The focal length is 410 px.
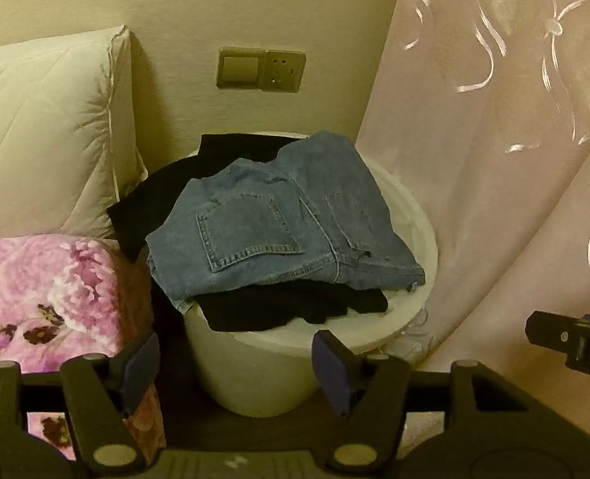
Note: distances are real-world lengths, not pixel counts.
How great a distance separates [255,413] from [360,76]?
32.19 inches

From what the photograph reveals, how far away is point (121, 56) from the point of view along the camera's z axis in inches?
23.10

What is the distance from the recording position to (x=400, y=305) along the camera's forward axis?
24.86 inches

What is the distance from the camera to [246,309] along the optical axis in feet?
1.70

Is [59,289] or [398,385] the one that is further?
[59,289]

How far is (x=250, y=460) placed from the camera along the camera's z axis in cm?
6.1

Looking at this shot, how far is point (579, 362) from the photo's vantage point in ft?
0.48

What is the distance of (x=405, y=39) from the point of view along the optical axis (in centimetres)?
68.6

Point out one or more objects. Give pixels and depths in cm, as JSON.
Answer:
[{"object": "white bucket", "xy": [261, 372], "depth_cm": 67.4}]

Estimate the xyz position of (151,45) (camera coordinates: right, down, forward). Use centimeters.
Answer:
(-25.6, -36.7, 67.2)

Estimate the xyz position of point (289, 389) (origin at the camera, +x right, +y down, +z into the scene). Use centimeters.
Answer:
(-0.5, 29.1, 76.4)

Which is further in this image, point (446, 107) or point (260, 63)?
point (260, 63)

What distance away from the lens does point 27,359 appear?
449 millimetres

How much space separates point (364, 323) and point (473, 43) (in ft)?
1.55

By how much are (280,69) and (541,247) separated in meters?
0.60

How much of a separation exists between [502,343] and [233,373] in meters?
0.47

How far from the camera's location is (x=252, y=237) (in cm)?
53.3
